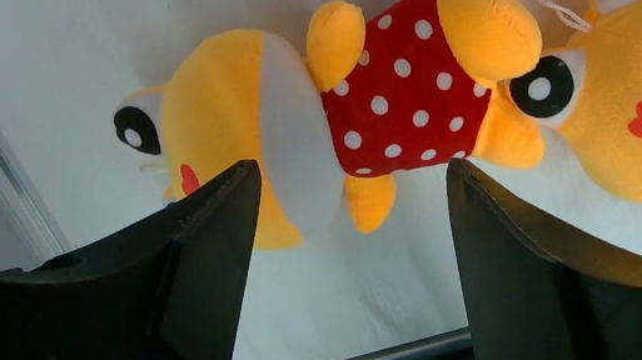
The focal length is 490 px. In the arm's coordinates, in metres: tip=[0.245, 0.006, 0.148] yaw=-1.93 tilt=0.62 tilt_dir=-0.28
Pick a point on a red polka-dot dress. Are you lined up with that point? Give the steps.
Red polka-dot dress: pixel (407, 109)
Where the gripper would land if it went straight down: (361, 113)
Error right in the image ≈ 0.021 m
Error up in the image ≈ 0.001 m
Image right, in the arm's axes = (cos(yaw), sin(yaw)) = (cos(-1.93), sin(-1.93)) = (-0.352, -0.936)
Image up, in the arm's axes = (-sin(yaw), cos(yaw)) = (0.936, -0.352)
Move = error right × image right + error up × image up = 0.021 × (-0.352, -0.936) + 0.001 × (0.936, -0.352) = (-0.006, -0.020) m
Goal = tip + move = (0.245, 0.006) + (-0.006, -0.020) = (0.239, -0.014) m
Distance to move = √((-0.006)² + (-0.020)²) = 0.021 m
Lined up (within 0.02 m)? 0.021 ≥ 0.02, so no
